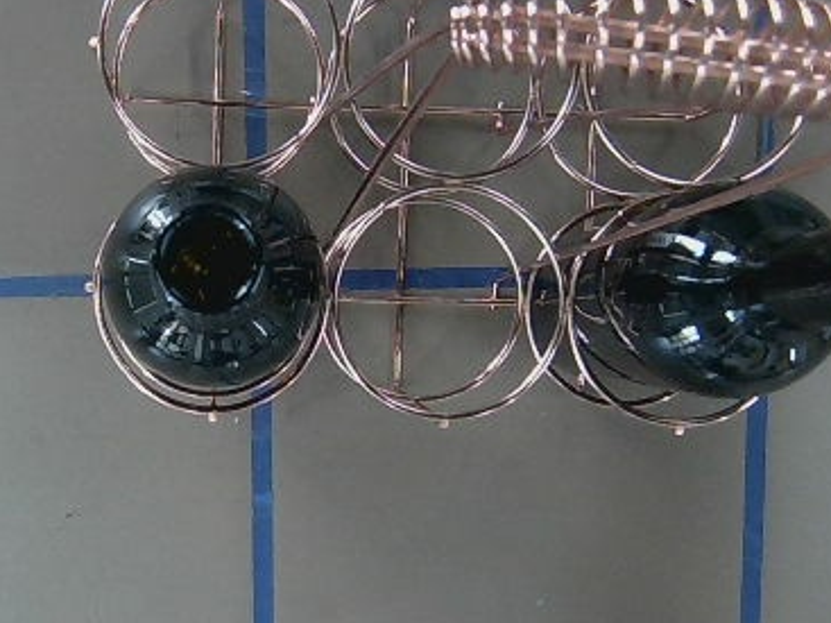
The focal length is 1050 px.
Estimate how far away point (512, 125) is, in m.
0.488
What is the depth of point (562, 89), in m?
0.485
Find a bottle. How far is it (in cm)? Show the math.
Location: (727, 302)
Opposite edges: (745, 200), (807, 373)
Size in the image = sqrt((807 - 745)^2 + (373 - 200)^2) = 184 px
Real size: about 5.8 cm
Depth = focal length * real size / size in the image = 1050 * 5.8 / 184 = 33.1 cm
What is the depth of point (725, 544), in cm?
50.7
